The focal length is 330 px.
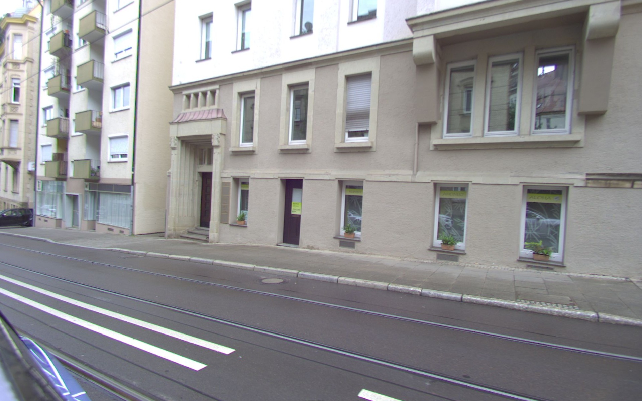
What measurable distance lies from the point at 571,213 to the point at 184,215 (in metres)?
13.4

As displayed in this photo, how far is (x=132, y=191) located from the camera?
16.5 meters

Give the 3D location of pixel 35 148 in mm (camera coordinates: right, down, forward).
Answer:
(-22938, -4078, 27299)

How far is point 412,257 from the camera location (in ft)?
29.3

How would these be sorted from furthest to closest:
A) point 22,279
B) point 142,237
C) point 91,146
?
point 91,146 > point 142,237 > point 22,279

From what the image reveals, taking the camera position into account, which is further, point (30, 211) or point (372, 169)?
point (30, 211)

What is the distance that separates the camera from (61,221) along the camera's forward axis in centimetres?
2260

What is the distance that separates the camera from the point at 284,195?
37.9 ft

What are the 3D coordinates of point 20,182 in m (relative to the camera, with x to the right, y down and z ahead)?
(-24.21, -1.36, 27.31)

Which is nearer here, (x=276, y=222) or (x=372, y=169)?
(x=372, y=169)

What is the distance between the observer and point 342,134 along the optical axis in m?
10.2

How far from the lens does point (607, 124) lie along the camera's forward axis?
7004mm

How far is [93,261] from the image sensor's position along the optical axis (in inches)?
363

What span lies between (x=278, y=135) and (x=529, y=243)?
7939 mm

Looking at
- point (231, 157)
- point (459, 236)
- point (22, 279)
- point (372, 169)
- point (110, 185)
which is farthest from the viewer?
point (110, 185)

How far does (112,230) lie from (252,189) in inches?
409

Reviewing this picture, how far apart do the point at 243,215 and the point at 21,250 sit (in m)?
8.13

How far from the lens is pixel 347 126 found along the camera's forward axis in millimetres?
10342

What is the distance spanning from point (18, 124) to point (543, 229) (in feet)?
118

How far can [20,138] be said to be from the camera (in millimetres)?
27331

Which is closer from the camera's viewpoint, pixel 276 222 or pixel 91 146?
pixel 276 222

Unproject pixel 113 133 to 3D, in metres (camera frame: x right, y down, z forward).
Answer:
(-10.88, -3.42, 17.89)

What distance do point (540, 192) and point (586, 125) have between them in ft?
5.46
